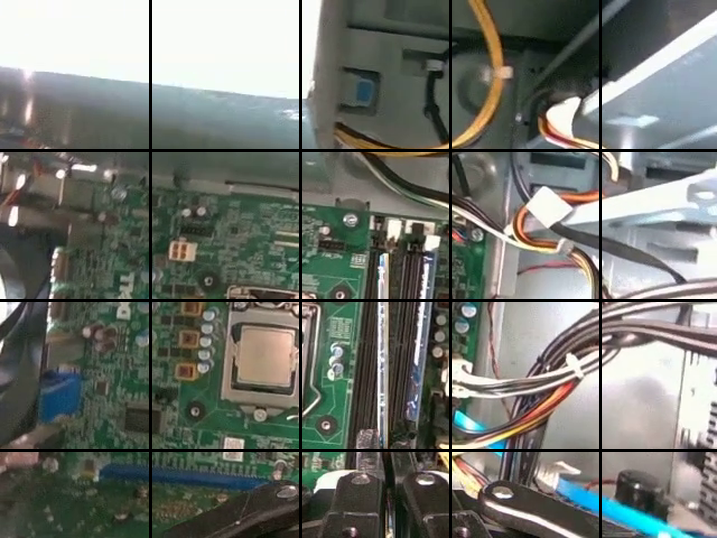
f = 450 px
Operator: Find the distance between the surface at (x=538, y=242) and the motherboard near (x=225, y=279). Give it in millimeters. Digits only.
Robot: 174
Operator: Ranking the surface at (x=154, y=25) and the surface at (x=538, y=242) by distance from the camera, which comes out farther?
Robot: surface at (x=538, y=242)
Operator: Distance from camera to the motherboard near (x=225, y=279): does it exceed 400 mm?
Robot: no
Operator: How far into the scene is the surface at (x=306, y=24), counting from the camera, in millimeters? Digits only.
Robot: 111
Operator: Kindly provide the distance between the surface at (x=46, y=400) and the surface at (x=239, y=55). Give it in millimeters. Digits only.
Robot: 212
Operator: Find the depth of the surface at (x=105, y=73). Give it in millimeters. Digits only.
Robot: 111
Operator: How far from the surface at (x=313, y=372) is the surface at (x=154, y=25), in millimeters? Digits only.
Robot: 187
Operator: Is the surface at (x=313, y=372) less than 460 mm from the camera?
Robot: yes
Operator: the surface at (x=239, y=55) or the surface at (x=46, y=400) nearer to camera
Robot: surface at (x=239, y=55)
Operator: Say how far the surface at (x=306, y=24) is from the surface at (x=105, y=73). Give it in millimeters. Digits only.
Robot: 52
